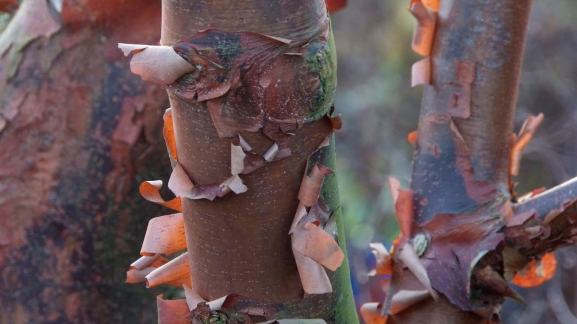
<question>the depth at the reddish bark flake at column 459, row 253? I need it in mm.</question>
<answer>480 mm</answer>
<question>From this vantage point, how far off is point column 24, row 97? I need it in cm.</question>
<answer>53.7 cm</answer>
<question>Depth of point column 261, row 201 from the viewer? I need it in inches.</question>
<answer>13.4 in</answer>
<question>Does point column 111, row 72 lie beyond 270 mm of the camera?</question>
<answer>yes</answer>
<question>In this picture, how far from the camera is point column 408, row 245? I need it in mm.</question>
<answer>493 mm</answer>
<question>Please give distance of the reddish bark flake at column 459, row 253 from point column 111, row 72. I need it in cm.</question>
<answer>23.4 cm</answer>
